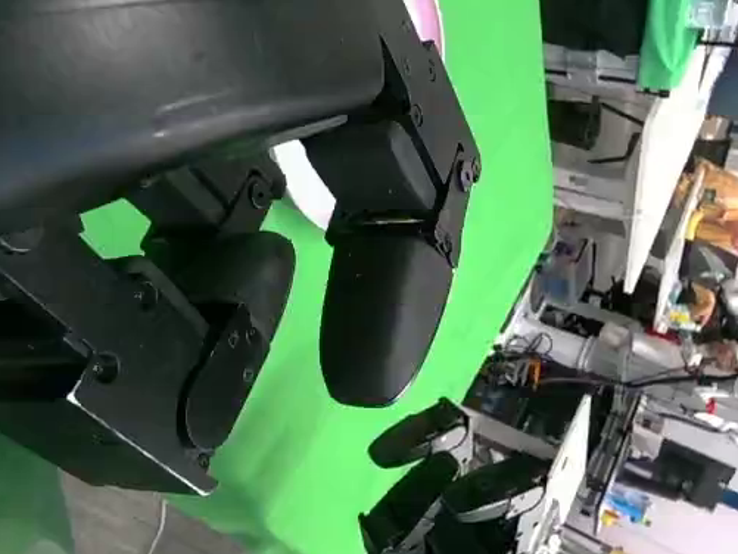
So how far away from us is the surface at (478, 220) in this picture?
around 0.658 m
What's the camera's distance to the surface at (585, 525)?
around 2.985 m
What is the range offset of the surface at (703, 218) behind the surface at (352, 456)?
around 1.878 m
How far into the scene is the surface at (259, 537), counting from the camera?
around 0.489 m
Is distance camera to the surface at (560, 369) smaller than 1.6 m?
no
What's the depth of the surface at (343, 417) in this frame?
around 0.530 m
